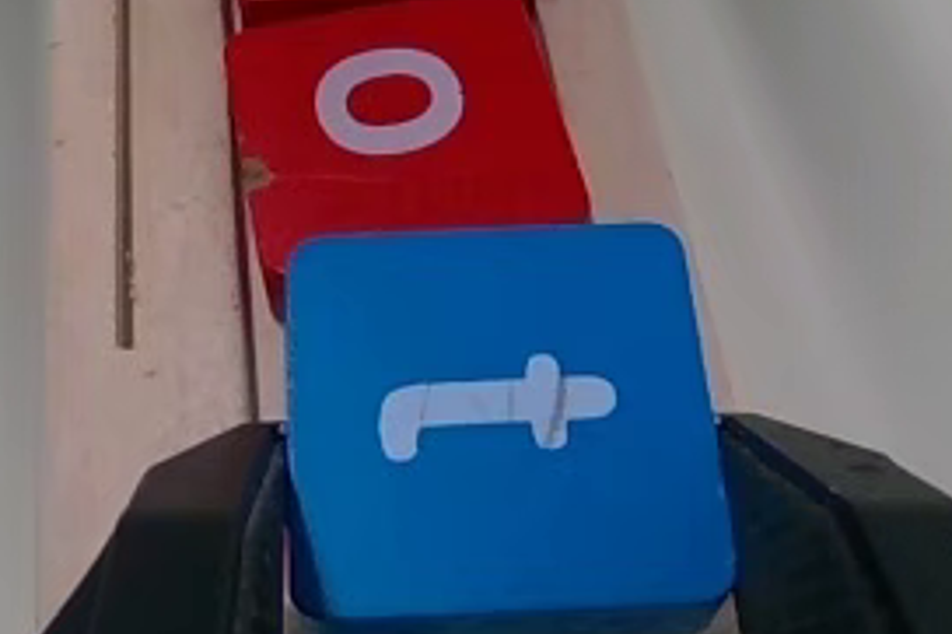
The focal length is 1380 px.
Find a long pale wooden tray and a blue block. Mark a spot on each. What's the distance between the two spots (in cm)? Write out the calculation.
Long pale wooden tray: at (159, 327), depth ≈ 12.9 cm
Blue block: at (526, 502), depth ≈ 9.5 cm
Offset across the image ≈ 3.3 cm
Depth offset = 12.9 − 9.5 = 3.4 cm
Straight-line distance = √(offset across the image² + depth offset²) = √(3.3² + 3.4²) = 4.7 cm
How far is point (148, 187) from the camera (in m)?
0.14
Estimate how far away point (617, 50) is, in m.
0.14
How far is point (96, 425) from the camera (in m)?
0.12
